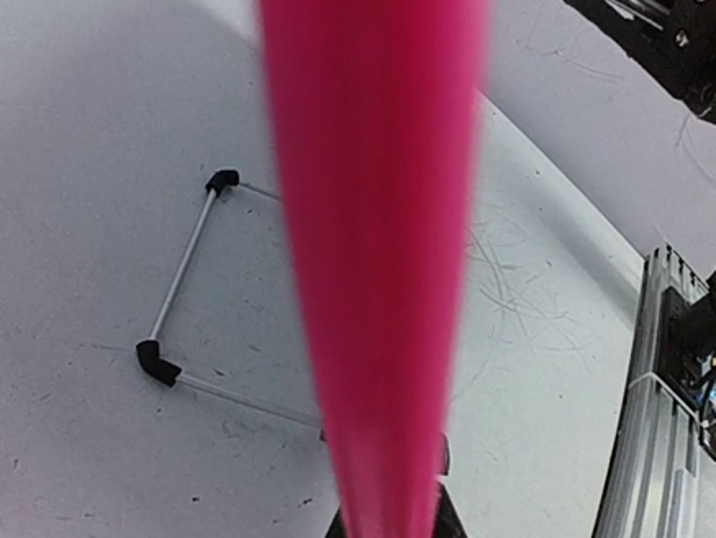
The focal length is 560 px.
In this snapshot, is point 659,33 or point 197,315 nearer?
point 659,33

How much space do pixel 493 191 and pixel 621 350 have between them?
0.690 feet

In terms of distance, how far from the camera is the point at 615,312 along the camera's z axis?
551mm

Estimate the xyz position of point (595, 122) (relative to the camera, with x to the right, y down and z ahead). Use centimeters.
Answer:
(31.9, -19.4, 68.4)

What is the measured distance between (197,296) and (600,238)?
519 millimetres

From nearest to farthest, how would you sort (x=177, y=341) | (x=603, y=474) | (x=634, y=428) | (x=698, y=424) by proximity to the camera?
(x=177, y=341) < (x=603, y=474) < (x=634, y=428) < (x=698, y=424)

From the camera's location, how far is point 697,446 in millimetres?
459

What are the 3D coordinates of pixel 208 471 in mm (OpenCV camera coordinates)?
(-72, 97, 251)

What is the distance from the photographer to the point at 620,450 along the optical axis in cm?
41.4

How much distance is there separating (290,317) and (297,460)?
9.0 cm

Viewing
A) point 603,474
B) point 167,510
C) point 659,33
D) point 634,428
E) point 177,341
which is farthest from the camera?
point 634,428

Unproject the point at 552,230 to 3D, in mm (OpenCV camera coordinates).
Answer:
(212, -40, 581)

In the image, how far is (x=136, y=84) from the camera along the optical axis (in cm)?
37.6

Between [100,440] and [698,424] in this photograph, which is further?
[698,424]

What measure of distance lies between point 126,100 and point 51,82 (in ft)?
0.19

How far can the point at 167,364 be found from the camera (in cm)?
27.1

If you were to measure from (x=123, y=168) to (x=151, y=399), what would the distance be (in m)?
0.15

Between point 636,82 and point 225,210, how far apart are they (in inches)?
22.30

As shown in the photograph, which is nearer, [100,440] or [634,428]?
[100,440]

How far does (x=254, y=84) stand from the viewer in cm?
45.6

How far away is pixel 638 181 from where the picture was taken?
2.253 ft

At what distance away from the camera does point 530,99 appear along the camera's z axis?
0.72 metres

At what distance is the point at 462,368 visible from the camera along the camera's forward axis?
37.8 cm
